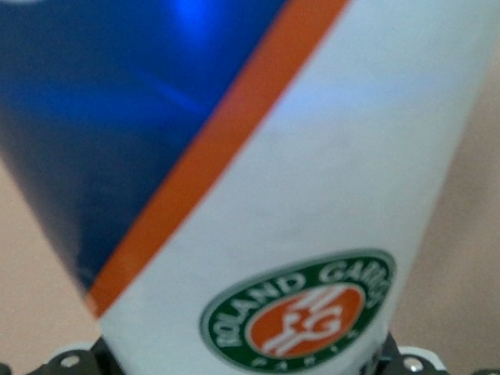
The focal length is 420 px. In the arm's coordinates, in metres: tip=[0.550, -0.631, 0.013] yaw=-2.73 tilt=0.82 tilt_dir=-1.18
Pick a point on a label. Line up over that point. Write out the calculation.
Label: pixel (289, 319)
Spot straight below the gripper: (256, 347)
Gap right in the picture ≈ 0.011 m
Gap up in the picture ≈ -0.035 m, after correcting for the viewing angle (in raw pixels, the point is above the landing spot)
Picture right, in the arm's axes = (cos(yaw), sin(yaw)) = (cos(-2.73), sin(-2.73)) = (-0.916, -0.400)
Picture up, in the arm's axes = (-sin(yaw), cos(yaw)) = (0.400, -0.916)
Move = gap right × picture right + gap up × picture up = 0.011 × (-0.916, -0.400) + (-0.035) × (0.400, -0.916) = (-0.024, 0.028) m
New position = tip + move = (0.550, -0.631) + (-0.024, 0.028) = (0.526, -0.603) m
Distance to move = √((-0.024)² + 0.028²) = 0.037 m
Lined up to begin with (within 0.02 m)? 0.037 ≥ 0.02, so no
